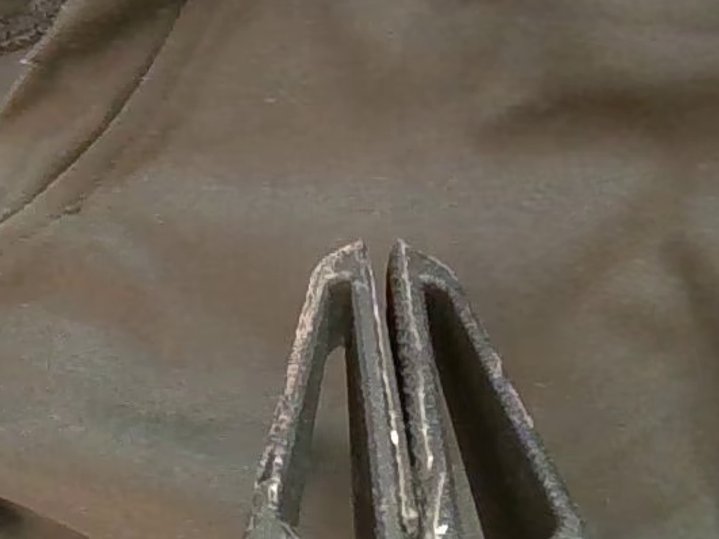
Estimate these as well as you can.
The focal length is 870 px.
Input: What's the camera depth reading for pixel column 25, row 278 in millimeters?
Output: about 154 mm
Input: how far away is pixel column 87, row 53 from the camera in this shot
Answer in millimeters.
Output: about 147 mm
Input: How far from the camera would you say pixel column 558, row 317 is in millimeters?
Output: about 142 mm
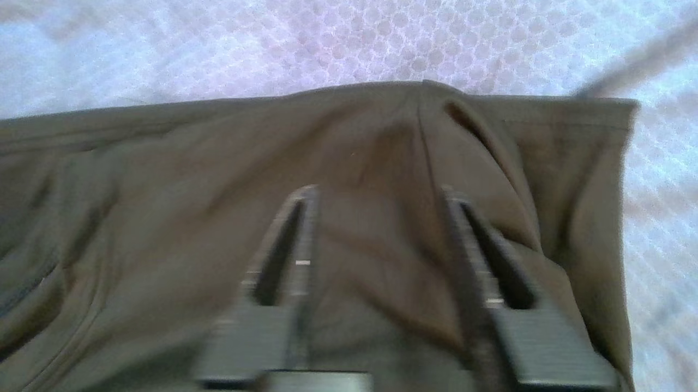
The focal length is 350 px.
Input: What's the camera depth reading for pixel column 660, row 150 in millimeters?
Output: about 155 mm
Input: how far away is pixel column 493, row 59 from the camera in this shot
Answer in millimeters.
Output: about 162 mm
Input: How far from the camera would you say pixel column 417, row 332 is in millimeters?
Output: about 159 mm
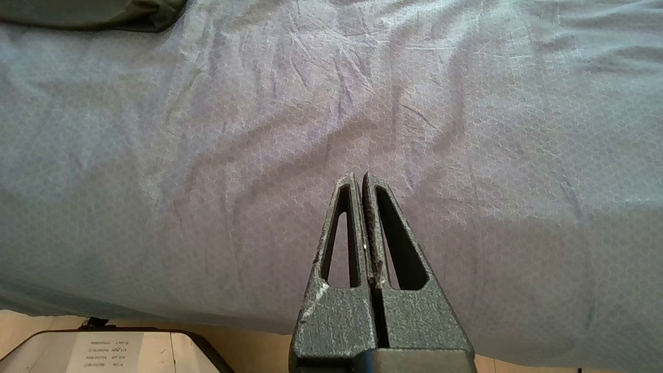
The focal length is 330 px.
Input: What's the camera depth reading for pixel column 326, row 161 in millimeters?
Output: about 224 mm
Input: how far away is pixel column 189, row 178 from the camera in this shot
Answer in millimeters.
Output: about 228 mm
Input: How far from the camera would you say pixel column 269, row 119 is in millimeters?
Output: about 238 mm
